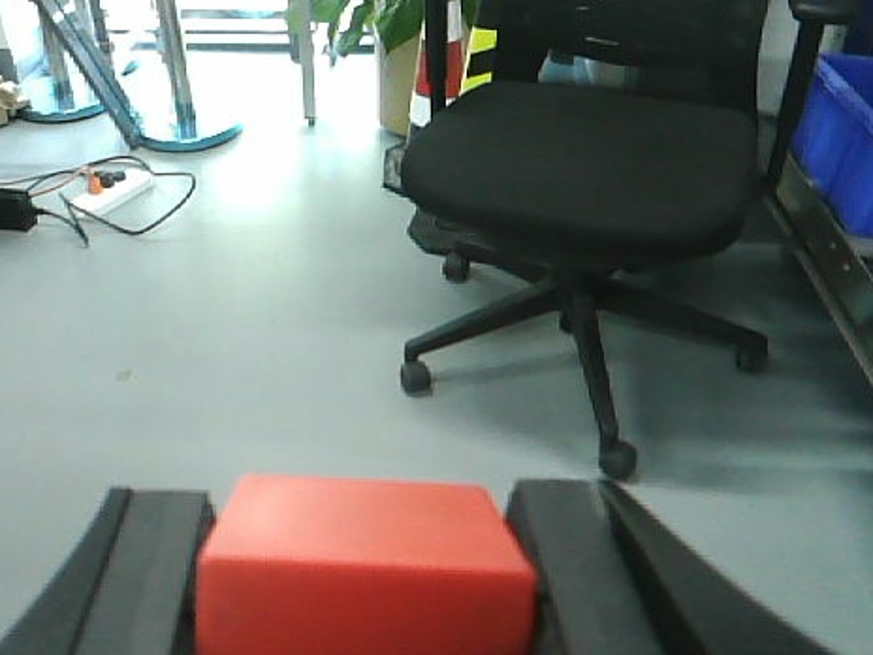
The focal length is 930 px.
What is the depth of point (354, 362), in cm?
168.1
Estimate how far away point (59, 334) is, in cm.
178.8
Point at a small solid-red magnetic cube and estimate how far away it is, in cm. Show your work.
Pixel: (364, 607)
Opposite edges: (198, 624), (531, 624)
Size in pixels = 531 − 198 = 333 px
Actual size ≈ 3.2 cm
Distance from the camera = focal length × actual size / size in pixels = 930 × 3.2 / 333 = 8.9 cm
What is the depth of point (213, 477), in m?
1.449
